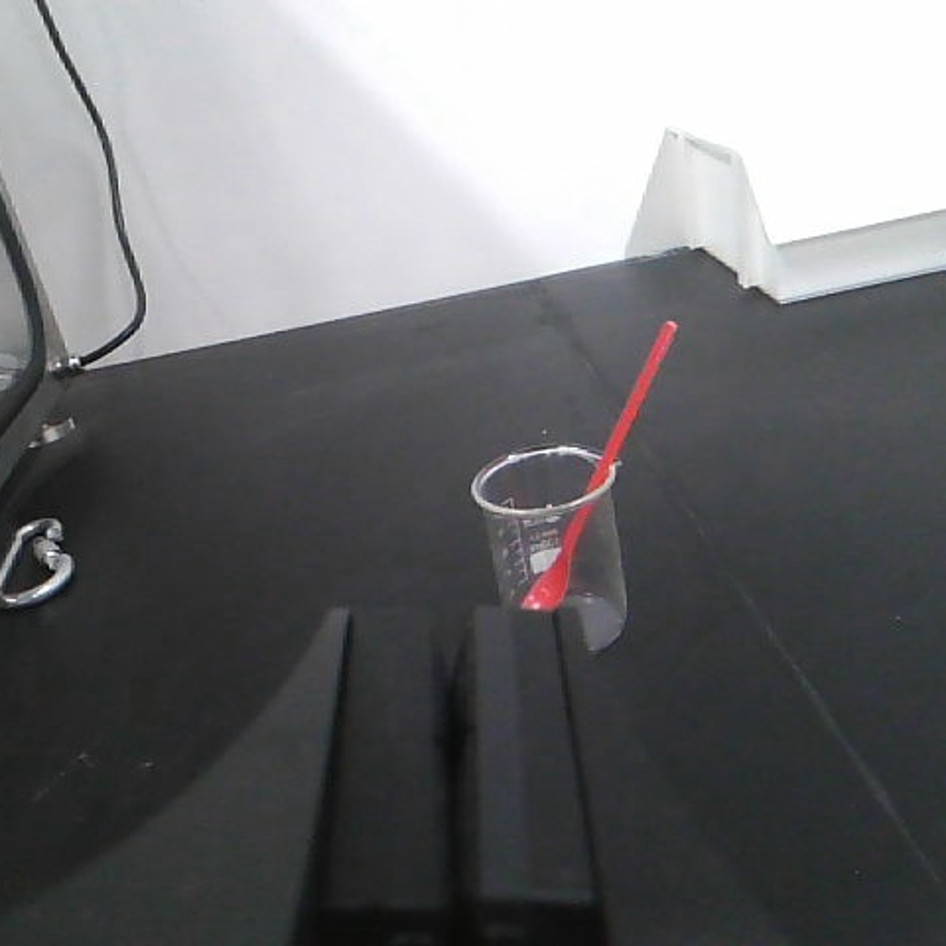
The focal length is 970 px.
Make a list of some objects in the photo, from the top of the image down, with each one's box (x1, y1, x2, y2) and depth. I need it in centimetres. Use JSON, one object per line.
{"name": "red plastic spoon", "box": [522, 321, 678, 611], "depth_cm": 38.6}
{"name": "clear plastic beaker", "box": [471, 445, 627, 650], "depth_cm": 41.7}

